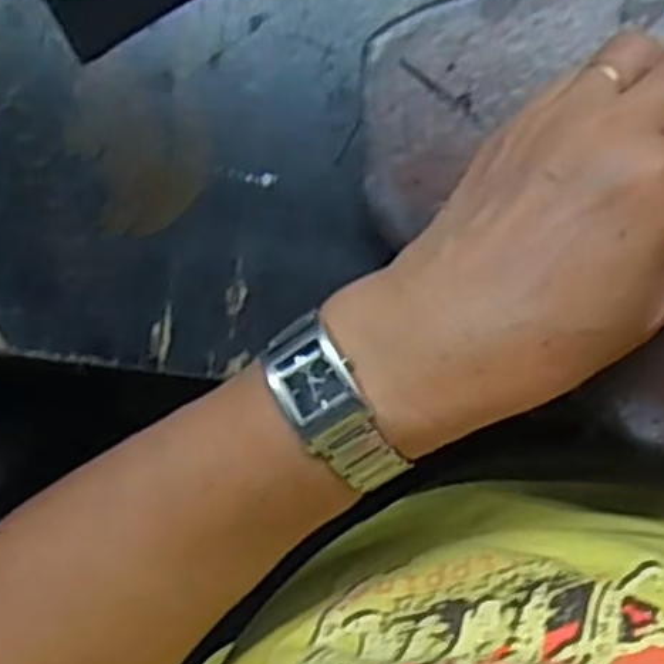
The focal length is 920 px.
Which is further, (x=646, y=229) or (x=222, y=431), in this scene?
(x=222, y=431)

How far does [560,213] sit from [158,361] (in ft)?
0.550

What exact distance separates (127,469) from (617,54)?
0.193 meters

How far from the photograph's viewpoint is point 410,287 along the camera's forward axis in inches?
10.35

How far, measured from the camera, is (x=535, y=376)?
0.833ft

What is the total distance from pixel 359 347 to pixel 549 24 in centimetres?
13.9

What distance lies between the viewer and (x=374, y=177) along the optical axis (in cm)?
32.2

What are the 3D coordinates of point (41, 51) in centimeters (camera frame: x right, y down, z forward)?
(-10.8, -10.4, 36.4)

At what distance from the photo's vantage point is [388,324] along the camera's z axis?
0.262 m

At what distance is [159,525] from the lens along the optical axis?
270mm

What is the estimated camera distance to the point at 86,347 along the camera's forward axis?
0.353 m

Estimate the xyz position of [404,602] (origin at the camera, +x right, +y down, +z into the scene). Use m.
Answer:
(0.023, 0.087, 0.291)

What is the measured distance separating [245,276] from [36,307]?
0.079m

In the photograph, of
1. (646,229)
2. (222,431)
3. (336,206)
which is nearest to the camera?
(646,229)

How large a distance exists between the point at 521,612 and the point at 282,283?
0.488ft

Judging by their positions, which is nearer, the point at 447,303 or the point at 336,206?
the point at 447,303

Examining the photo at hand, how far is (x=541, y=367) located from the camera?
0.252 meters

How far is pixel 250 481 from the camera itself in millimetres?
266

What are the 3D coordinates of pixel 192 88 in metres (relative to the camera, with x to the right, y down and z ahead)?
(-0.051, -0.090, 0.355)

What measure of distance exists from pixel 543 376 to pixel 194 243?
0.151m

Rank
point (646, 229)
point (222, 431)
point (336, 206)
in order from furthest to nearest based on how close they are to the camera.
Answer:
point (336, 206) → point (222, 431) → point (646, 229)

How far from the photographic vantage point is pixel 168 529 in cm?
26.9

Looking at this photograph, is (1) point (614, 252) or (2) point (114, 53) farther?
(2) point (114, 53)
